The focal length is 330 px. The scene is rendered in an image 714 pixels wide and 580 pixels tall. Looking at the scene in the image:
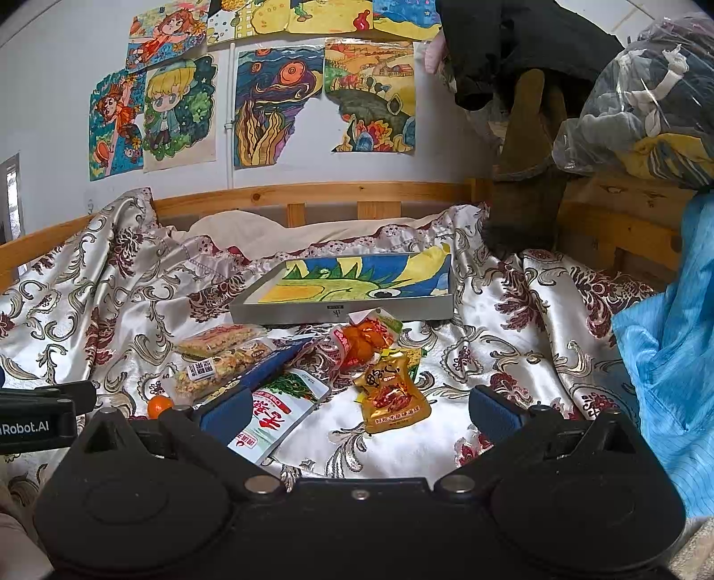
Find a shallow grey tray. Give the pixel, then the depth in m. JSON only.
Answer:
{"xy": [339, 311], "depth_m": 0.476}

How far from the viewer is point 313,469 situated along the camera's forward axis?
0.258 m

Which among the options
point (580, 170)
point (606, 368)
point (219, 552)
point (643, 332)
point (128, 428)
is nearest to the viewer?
point (219, 552)

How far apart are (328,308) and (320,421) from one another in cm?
20.0

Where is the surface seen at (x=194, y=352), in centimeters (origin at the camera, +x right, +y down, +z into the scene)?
(-21.4, 5.7, 39.1)

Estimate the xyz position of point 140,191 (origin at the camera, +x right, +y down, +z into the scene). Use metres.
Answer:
(-0.616, -0.326, 0.743)

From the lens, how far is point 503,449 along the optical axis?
67 millimetres

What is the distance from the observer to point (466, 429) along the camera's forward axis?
0.256 m

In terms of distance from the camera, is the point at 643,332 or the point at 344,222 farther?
the point at 344,222

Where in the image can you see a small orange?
(159,406)

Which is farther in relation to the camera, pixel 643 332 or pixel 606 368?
pixel 606 368

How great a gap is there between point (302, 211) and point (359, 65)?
0.470 metres

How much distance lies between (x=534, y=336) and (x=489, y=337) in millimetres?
65

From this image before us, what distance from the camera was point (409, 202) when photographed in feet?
2.883

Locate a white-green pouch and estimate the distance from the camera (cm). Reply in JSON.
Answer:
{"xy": [279, 413], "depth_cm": 30.8}

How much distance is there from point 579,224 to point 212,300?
70.3 cm

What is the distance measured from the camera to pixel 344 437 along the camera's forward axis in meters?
0.279

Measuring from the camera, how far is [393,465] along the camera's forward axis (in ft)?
0.819

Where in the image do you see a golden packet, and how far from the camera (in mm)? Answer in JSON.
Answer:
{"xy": [392, 395], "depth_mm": 321}

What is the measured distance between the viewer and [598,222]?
45.2 cm

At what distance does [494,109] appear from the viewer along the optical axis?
1.931 feet
